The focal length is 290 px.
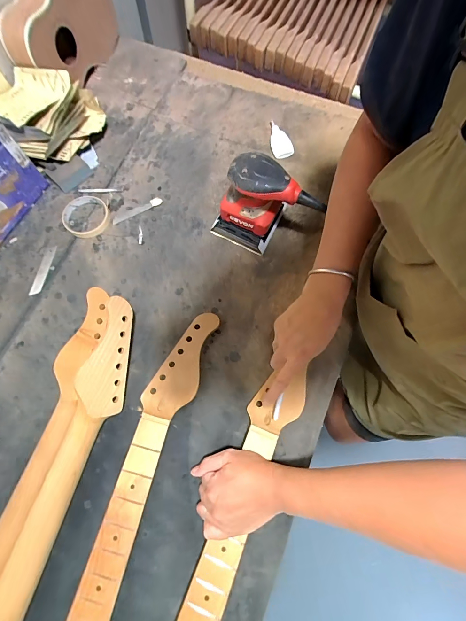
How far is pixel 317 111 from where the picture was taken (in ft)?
2.13

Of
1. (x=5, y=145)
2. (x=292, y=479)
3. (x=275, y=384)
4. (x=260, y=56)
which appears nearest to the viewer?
(x=292, y=479)

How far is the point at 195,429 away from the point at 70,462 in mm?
176

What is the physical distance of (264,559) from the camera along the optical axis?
15.46 inches

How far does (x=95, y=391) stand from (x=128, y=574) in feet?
0.80

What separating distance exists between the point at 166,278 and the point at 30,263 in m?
0.24

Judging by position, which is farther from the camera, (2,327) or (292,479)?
(2,327)

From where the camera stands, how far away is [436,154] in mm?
208

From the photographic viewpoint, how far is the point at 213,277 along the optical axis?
0.52m

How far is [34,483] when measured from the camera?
0.39m

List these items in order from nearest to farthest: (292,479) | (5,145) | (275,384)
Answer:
(292,479) < (275,384) < (5,145)

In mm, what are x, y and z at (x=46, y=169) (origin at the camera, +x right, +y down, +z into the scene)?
(-350, -265, 540)

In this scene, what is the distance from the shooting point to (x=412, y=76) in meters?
0.25

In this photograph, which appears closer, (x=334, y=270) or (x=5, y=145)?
(x=334, y=270)

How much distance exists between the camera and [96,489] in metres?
0.41

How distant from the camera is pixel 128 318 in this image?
447 millimetres

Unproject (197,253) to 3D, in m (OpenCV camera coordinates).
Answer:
(-0.066, -0.106, 0.538)

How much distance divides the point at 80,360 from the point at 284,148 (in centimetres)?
56.3

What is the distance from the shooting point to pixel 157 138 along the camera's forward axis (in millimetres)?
606

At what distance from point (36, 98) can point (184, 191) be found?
30.5cm

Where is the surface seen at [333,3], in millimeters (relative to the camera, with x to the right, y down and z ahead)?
(301, -918, 861)

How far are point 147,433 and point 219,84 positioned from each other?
72.2cm

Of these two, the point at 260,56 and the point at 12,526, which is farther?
the point at 260,56
